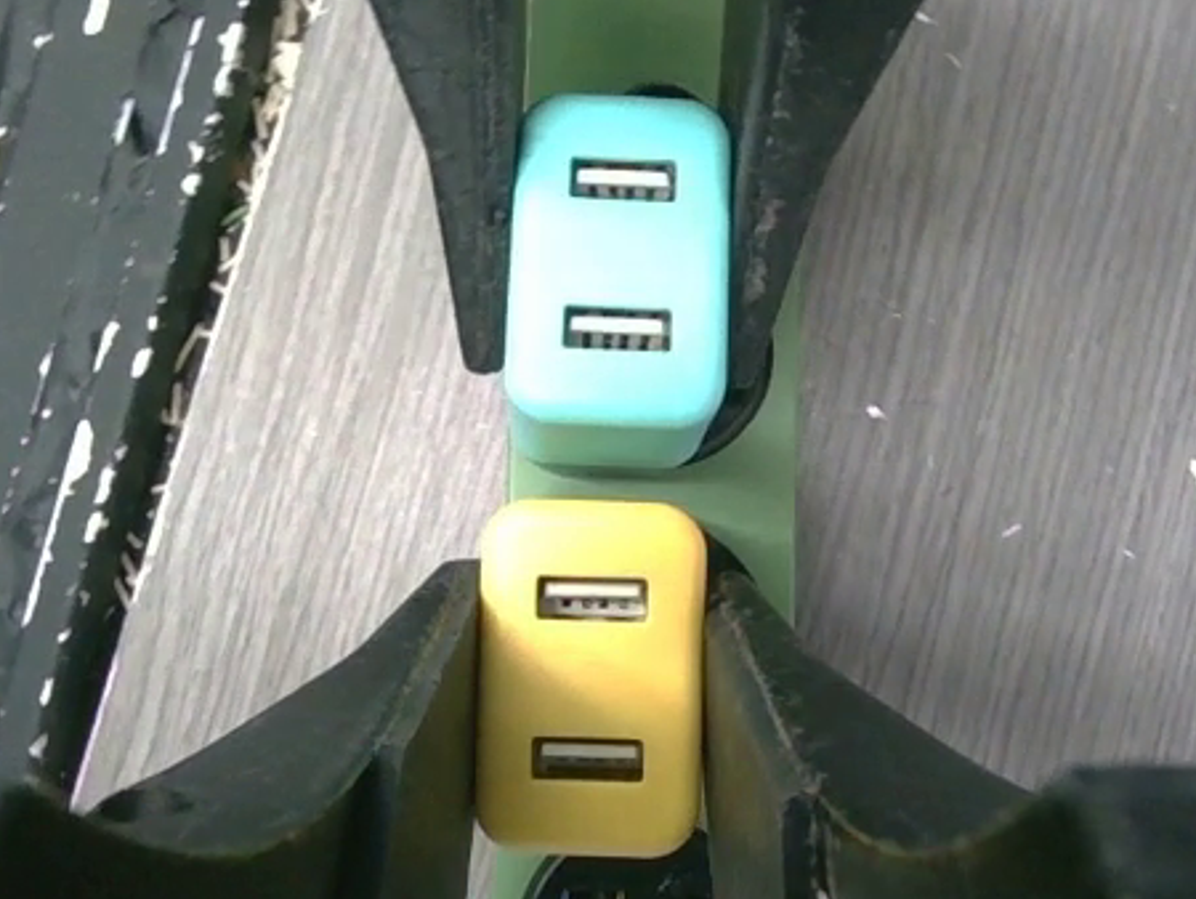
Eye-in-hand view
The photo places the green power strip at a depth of 7.4 inches.
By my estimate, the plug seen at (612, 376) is 5.2 inches from the camera.
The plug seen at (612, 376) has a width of 1.0 inches.
